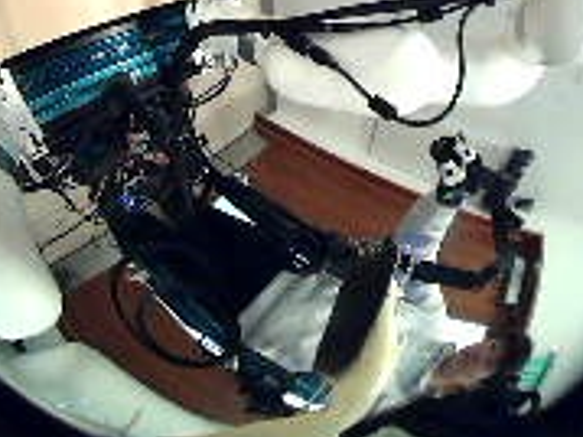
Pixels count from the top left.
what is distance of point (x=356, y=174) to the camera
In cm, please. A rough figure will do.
Its depth is about 171cm.

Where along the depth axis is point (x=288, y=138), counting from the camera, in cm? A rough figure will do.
The camera is 180cm from point (x=288, y=138).

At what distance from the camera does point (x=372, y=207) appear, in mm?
It's 1699mm away.

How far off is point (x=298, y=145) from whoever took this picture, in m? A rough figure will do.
Depth: 1.79m.

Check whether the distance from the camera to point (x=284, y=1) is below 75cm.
No.

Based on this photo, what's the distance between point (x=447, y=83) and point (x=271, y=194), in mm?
roughly 1594mm

